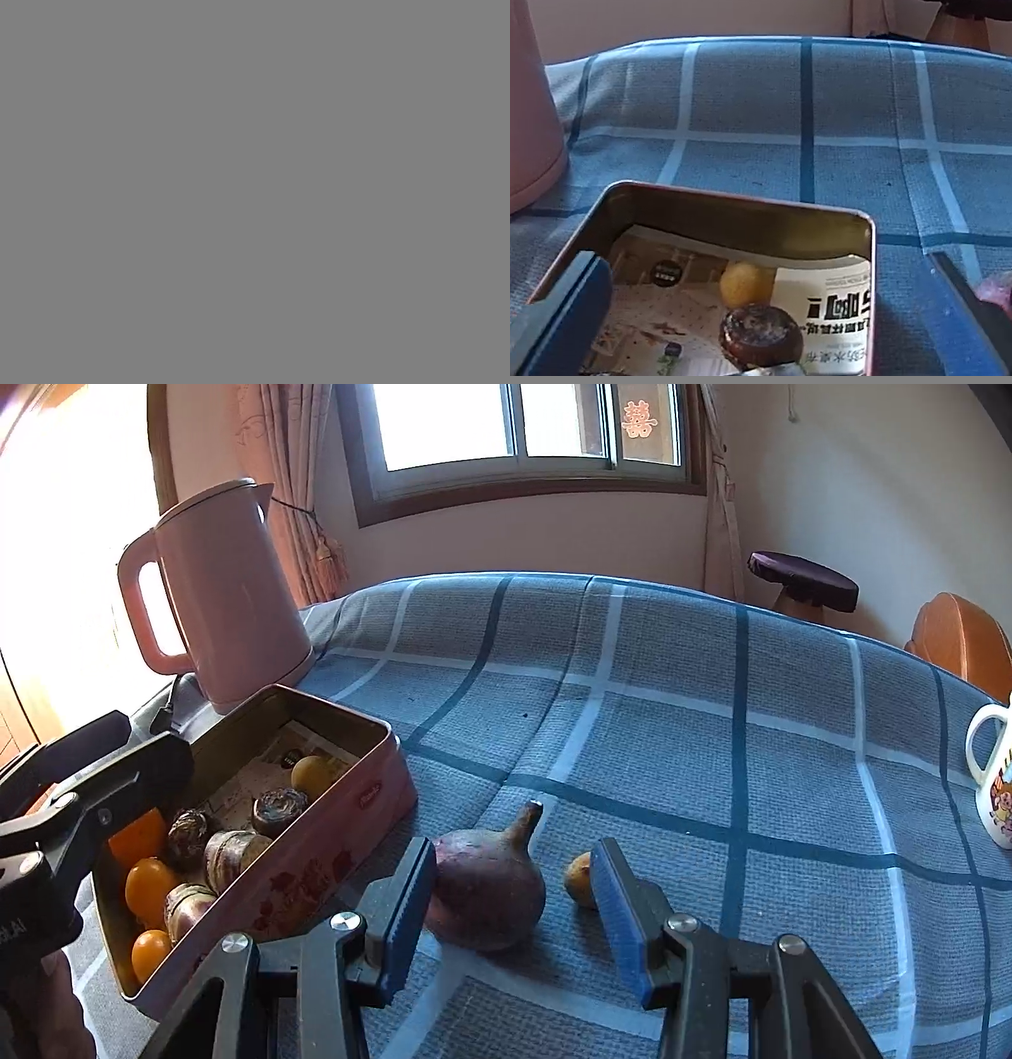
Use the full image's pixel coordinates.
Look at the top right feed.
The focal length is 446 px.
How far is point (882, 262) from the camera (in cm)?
25.2
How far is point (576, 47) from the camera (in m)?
1.10
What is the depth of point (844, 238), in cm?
23.5
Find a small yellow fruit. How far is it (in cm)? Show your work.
Position in the image: (746, 283)
Endpoints: (718, 282), (773, 291)
Size in the image = sqrt((773 - 718)^2 + (291 - 282)^2) = 56 px
Actual size: about 2.8 cm
Distance from the camera = focal length * actual size / size in the image = 446 * 2.8 / 56 = 22.3 cm
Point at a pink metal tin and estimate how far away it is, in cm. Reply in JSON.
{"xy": [744, 206], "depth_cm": 23.5}
